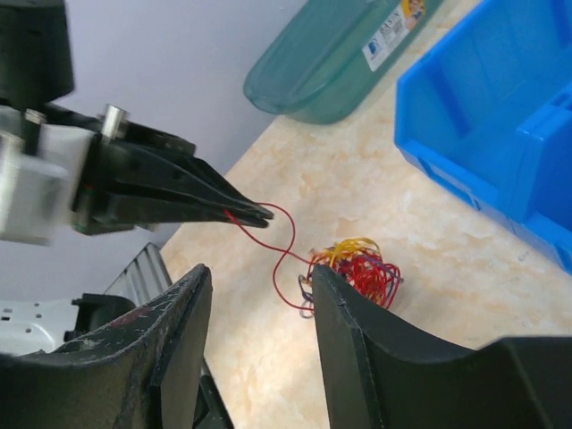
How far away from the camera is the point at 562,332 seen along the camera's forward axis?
283 mm

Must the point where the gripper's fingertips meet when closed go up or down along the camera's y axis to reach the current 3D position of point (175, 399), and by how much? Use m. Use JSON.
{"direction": "down", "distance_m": 0.023}

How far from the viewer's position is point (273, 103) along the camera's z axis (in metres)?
0.582

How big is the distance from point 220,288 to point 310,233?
0.158m

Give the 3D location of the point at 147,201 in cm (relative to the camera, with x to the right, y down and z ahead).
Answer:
(-8.8, -0.8, 24.2)

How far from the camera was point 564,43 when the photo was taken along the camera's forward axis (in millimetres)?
408

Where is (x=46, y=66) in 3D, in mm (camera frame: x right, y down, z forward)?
(-153, -94, 240)

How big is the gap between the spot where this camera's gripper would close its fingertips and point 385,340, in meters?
0.078

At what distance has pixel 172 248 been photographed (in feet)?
2.284

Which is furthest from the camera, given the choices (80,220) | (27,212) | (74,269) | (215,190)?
(74,269)

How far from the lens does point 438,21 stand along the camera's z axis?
58.2 cm

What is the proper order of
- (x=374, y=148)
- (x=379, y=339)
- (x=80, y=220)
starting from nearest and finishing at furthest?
1. (x=379, y=339)
2. (x=80, y=220)
3. (x=374, y=148)

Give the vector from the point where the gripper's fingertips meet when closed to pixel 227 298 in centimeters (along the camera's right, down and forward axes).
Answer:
(-7.2, 9.4, 37.9)

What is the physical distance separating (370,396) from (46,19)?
274 mm

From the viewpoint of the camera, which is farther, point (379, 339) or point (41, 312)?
point (41, 312)

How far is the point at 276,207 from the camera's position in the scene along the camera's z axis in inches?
22.47

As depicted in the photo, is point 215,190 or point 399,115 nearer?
point 215,190

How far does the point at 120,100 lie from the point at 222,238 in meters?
0.287

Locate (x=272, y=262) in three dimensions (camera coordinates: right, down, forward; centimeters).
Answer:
(-1.9, 6.4, 51.4)

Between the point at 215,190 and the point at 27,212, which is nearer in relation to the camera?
the point at 27,212

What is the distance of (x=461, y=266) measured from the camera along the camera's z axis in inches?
13.97

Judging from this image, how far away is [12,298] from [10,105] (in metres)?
0.576

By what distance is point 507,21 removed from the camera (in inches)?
14.74

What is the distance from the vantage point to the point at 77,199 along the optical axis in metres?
0.225

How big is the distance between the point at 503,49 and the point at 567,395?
1.456 ft

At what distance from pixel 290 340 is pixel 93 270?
1.576ft

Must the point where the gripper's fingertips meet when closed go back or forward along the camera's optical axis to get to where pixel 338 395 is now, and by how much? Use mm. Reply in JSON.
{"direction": "back", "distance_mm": 48}
